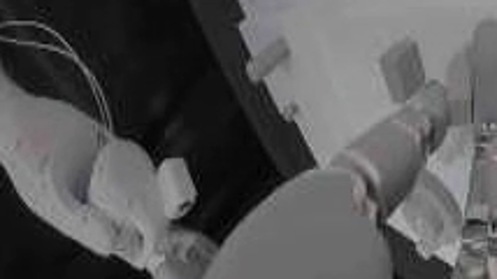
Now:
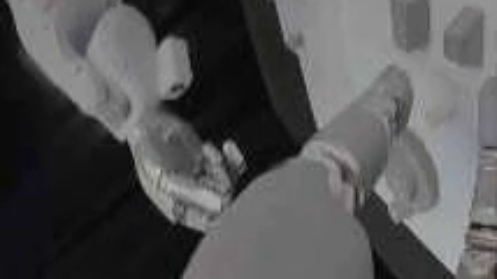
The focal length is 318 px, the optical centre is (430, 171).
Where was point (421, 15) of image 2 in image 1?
[412, 60]
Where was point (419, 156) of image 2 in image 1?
[442, 198]
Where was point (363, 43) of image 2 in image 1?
[359, 99]
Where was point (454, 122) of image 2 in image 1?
[466, 153]
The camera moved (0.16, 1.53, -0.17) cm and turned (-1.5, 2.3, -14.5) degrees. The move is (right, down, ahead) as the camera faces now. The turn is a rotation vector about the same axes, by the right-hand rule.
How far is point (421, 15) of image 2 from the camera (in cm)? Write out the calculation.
Same point in image 1: (412, 60)
Lens distortion: too large to triangulate
Depth: about 14.9 cm
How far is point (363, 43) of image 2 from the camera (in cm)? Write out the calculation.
Same point in image 1: (359, 99)
Lens distortion: too large to triangulate
Depth: about 22.6 cm
